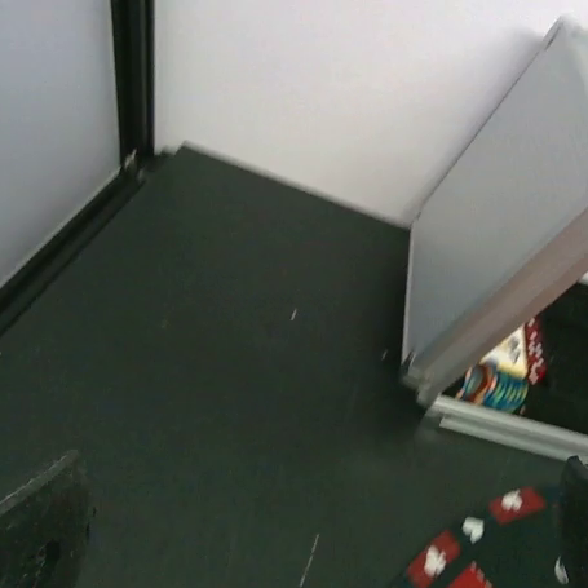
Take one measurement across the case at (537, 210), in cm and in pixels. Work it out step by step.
Physical size ≈ 30.9 cm
Edges: (537, 53), (539, 453)
Size in the image = √((539 - 537)² + (453 - 53)²) = 400 px
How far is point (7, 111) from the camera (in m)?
0.374
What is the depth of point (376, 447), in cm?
37.9
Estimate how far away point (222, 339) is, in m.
0.407
